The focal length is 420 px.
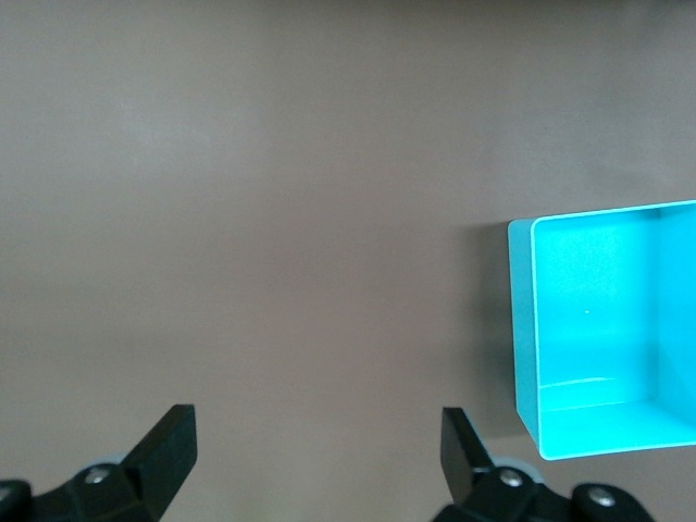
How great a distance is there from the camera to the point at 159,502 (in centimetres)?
12.1

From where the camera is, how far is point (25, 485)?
0.10 metres

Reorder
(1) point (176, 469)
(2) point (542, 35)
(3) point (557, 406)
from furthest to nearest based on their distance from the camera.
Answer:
(3) point (557, 406) > (2) point (542, 35) > (1) point (176, 469)

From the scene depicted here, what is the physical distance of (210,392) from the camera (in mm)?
637

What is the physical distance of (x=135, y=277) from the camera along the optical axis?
0.61 meters

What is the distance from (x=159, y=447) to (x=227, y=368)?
21.10 inches

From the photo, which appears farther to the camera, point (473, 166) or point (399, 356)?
point (399, 356)

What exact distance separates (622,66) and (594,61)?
40 mm

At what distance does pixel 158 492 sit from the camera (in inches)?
4.76

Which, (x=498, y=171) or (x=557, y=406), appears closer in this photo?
(x=498, y=171)

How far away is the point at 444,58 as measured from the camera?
567 mm

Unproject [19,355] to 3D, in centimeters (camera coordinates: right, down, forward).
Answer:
(-49.7, 13.8, 62.5)

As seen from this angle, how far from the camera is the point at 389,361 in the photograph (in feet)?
2.07

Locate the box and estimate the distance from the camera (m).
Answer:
[523,326], 0.578 m

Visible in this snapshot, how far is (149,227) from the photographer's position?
1.961 feet

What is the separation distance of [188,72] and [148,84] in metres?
0.06

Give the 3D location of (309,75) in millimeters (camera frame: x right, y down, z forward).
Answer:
(-56, -254, 569)

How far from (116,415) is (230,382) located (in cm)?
18.6
